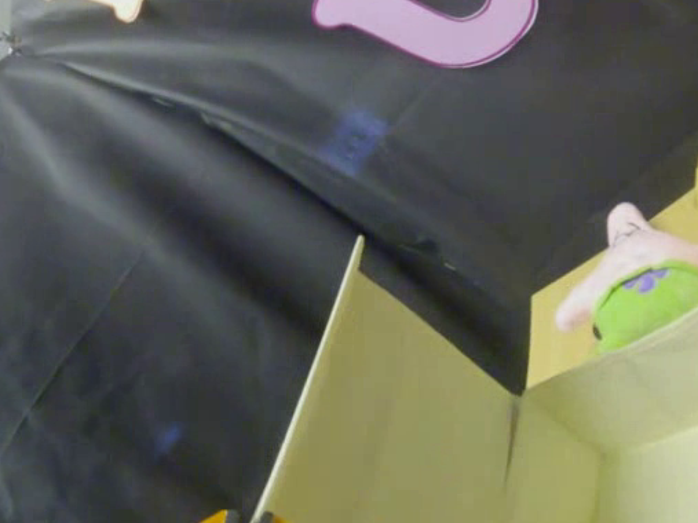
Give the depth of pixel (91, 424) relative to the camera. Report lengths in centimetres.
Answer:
Close to 53.6cm.
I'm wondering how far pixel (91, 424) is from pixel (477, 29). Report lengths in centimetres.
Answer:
Around 89.4cm.
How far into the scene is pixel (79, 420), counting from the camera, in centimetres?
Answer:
Close to 53.3cm.
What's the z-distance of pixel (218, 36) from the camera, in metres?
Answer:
Roughly 0.733m.
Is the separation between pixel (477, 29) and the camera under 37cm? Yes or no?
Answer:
No.
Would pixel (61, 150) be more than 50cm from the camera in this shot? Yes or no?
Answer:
Yes.
